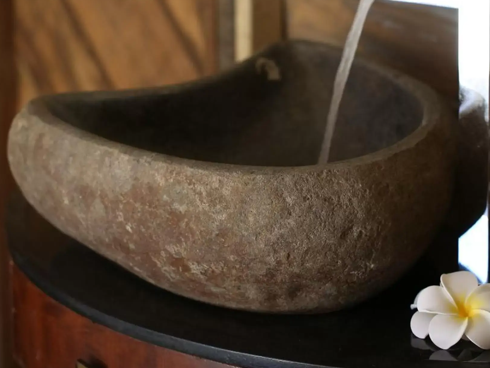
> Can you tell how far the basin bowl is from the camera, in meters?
Around 1.26 m.
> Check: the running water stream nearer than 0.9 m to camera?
Nope.
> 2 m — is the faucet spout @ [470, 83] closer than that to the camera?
Yep.
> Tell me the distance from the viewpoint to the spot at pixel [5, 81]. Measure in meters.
Around 2.20 m.
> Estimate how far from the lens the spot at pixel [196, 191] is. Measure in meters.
Around 1.27 m.
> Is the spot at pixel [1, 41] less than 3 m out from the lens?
Yep.
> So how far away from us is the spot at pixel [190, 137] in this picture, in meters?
Around 1.60 m.
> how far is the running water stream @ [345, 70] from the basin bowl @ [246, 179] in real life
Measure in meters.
Around 0.26 m.
